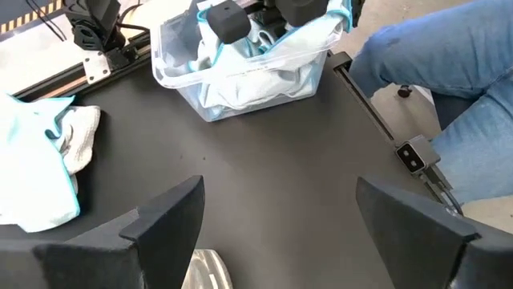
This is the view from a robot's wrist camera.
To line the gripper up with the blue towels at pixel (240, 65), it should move 36 millimeters to the left and 40 millimeters up.
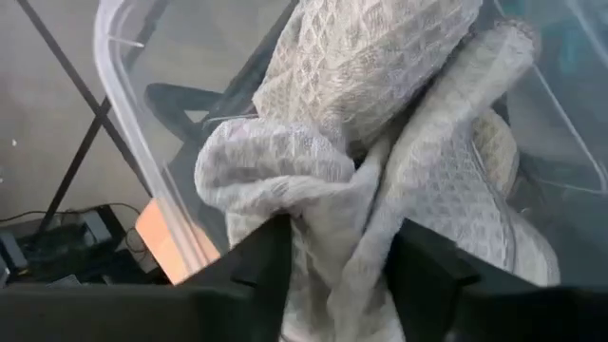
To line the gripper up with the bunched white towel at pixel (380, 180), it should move 13 millimeters to the right and 21 millimeters up.
